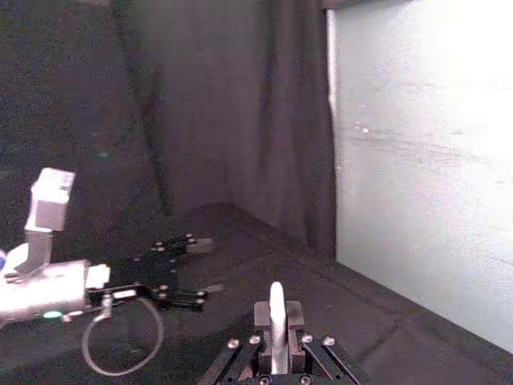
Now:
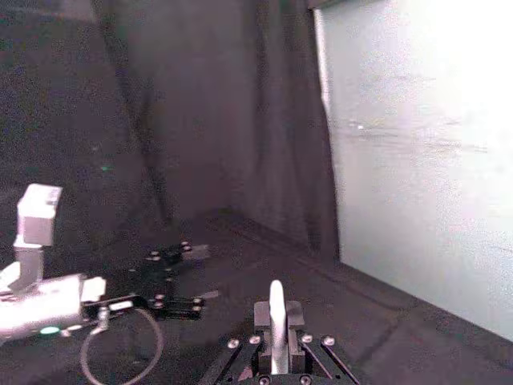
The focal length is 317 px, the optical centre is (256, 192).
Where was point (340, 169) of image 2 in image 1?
[342, 171]
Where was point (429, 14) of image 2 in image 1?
[441, 23]
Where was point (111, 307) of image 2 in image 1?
[114, 295]
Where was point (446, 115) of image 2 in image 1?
[452, 124]
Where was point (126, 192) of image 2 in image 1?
[128, 182]
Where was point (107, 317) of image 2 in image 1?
[110, 304]
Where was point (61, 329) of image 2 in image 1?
[63, 314]
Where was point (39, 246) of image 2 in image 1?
[49, 231]
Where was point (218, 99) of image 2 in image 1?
[226, 93]
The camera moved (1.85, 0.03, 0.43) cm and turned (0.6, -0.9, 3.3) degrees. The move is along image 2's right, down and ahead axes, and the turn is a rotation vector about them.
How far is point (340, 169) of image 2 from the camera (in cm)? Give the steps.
Match in image 1: (342, 171)
Lens distortion: small
Corrected for the turn = (342, 171) rotated by (-0.6, 0.9, -3.3) degrees = (346, 169)
Disparity in x = 346 - 340 = 6 px, too small to triangulate
Depth by eye: about 89.2 cm
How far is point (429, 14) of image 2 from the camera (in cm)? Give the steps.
Match in image 1: (441, 23)
Lens distortion: small
Corrected for the turn = (441, 23) rotated by (-0.6, 0.9, -3.3) degrees = (437, 15)
Disparity in x = 437 - 429 = 8 px, too small to triangulate
Depth by eye: about 59.0 cm
